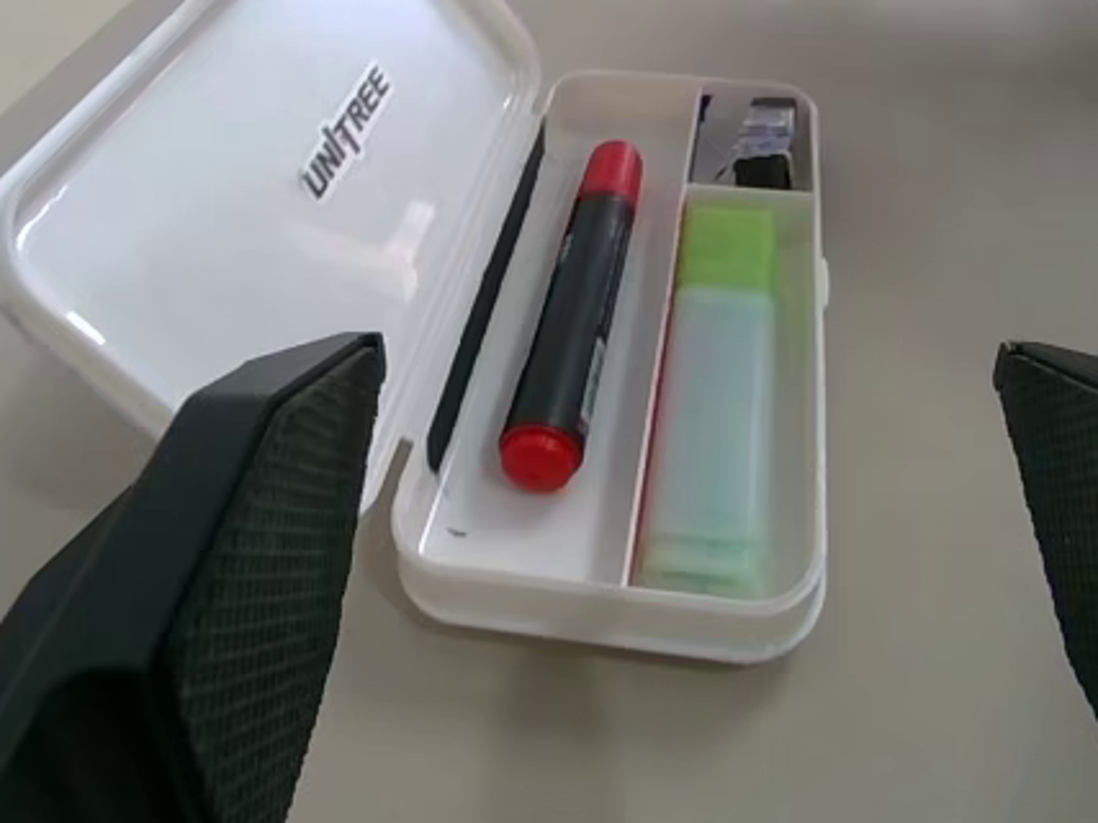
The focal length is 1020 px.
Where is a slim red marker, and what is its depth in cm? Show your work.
Position in the image: (569, 312)
Edges: (543, 309), (611, 324)
Span in pixels = sqrt((611 - 543)^2 + (324 - 309)^2) = 70 px
Physical span: about 1.7 cm
Depth = focal length * physical span / span in pixels = 1020 * 1.7 / 70 = 24.8 cm
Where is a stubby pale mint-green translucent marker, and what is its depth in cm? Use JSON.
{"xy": [716, 389], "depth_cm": 23.5}
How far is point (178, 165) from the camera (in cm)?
19.3
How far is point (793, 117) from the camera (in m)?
0.314
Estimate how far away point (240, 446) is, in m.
0.072
